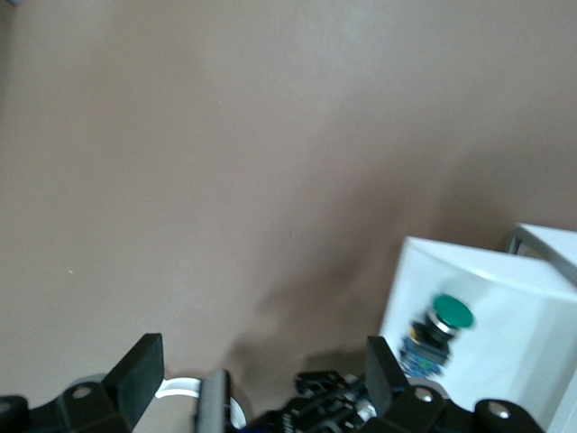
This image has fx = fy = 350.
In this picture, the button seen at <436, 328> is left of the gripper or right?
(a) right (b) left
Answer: a
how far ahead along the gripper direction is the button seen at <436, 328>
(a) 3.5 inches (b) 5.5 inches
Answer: b
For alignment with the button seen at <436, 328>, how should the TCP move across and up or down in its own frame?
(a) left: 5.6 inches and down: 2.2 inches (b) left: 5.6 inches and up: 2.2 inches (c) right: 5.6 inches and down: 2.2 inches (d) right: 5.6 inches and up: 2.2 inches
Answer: c
